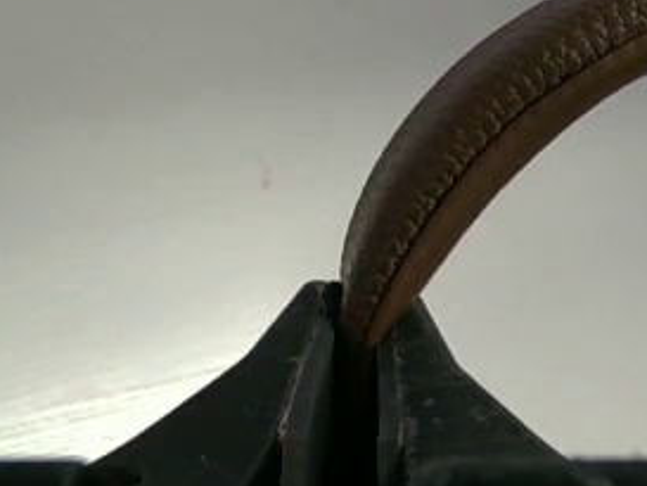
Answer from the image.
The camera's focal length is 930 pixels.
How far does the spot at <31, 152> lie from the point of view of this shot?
around 0.616 m

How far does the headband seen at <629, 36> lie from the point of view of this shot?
around 0.116 m

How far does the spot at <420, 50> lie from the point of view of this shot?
around 0.798 m

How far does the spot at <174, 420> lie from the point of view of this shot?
around 0.093 m

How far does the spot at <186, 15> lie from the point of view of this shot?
around 0.716 m

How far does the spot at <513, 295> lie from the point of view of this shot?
around 0.712 m

